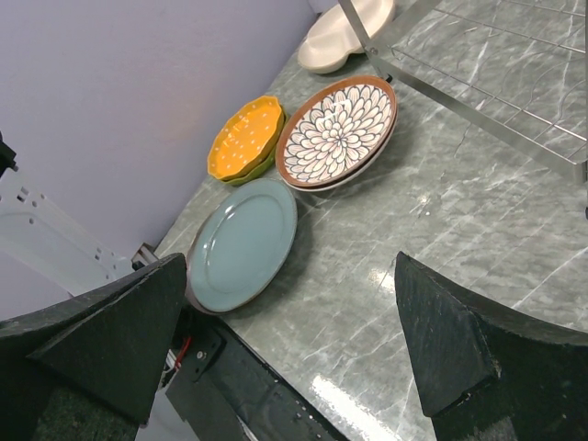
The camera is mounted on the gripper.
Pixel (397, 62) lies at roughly 0.61m from the camera.
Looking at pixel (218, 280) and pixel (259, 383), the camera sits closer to pixel (259, 383).
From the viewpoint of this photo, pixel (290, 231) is 0.49m away.
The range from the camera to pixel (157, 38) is 0.70m.
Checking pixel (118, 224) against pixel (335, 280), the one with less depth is pixel (335, 280).
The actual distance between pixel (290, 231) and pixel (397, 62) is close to 0.35m.
